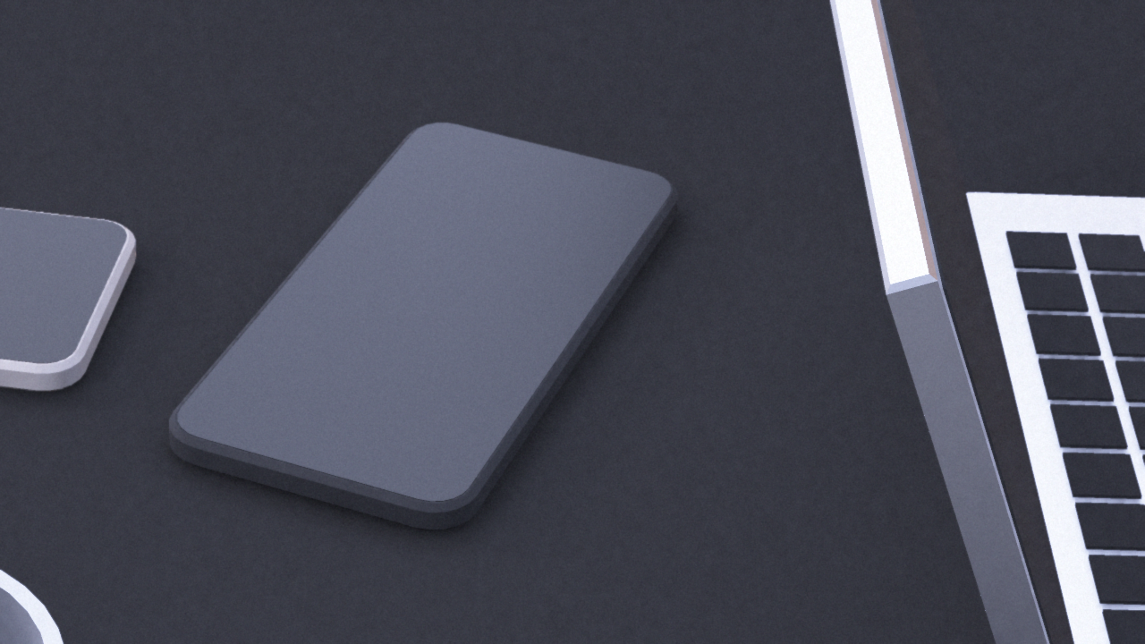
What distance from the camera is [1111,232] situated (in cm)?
80.5

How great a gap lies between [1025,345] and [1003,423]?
18.6 centimetres

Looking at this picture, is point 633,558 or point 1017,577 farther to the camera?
point 633,558

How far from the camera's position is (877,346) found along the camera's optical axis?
777 millimetres

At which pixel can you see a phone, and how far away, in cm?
[427,326], 75.9 cm

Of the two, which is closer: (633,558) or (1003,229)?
(633,558)

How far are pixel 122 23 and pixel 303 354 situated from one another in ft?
0.604

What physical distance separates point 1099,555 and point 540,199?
0.193 m

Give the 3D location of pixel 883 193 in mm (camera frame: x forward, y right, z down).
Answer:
(486, 49, -20)

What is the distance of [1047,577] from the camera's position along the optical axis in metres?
0.593

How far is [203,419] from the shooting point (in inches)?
28.47

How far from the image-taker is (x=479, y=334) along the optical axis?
0.758 m

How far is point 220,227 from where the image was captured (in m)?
0.806

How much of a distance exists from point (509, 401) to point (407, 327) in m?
0.038

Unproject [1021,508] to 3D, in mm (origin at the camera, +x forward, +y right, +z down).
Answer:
(546, 79, 33)

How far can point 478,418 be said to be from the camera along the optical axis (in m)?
0.729

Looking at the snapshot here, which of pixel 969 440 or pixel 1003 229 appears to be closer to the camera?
pixel 969 440

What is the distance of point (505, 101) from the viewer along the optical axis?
2.844 feet
